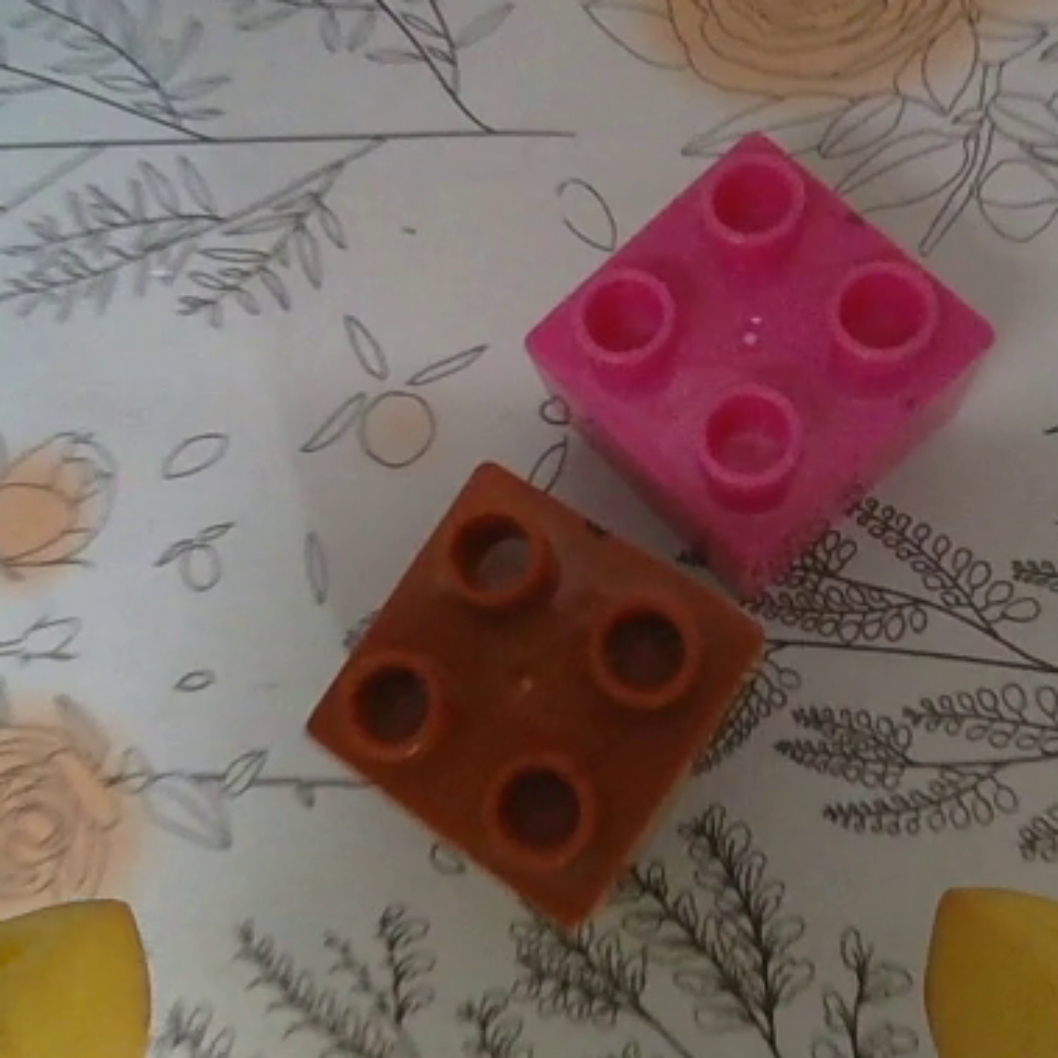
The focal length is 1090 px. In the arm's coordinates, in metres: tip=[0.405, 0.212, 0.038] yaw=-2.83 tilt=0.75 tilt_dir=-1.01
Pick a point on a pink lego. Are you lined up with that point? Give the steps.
Pink lego: pixel (763, 350)
Going straight down, the gripper lands at: (577, 936)
Gap right in the picture ≈ 0.023 m
Gap up in the picture ≈ 0.054 m
Picture right, in the arm's axes = (cos(yaw), sin(yaw)) = (cos(-2.83), sin(-2.83)) = (-0.952, -0.307)
Picture up, in the arm's axes = (-sin(yaw), cos(yaw)) = (0.307, -0.952)
Move = gap right × picture right + gap up × picture up = 0.023 × (-0.952, -0.307) + 0.054 × (0.307, -0.952) = (-0.005, -0.058) m
New position = tip + move = (0.405, 0.212) + (-0.005, -0.058) = (0.400, 0.154) m
Length of the move = √((-0.005)² + (-0.058)²) = 0.058 m
Lined up (within 0.02 m)? 0.058 ≥ 0.02, so no
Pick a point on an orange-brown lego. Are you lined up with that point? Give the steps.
Orange-brown lego: pixel (540, 688)
Going straight down, the gripper lands at: (577, 936)
Gap right in the picture ≈ 0.001 m
Gap up in the picture ≈ 0.023 m
Picture right, in the arm's axes = (cos(yaw), sin(yaw)) = (cos(-2.83), sin(-2.83)) = (-0.952, -0.307)
Picture up, in the arm's axes = (-sin(yaw), cos(yaw)) = (0.307, -0.952)
Move = gap right × picture right + gap up × picture up = 0.001 × (-0.952, -0.307) + 0.023 × (0.307, -0.952) = (0.006, -0.022) m
New position = tip + move = (0.405, 0.212) + (0.006, -0.022) = (0.411, 0.190) m
Length of the move = √(0.006² + (-0.022)²) = 0.023 m
Lined up (within 0.02 m)? 0.023 ≥ 0.02, so no
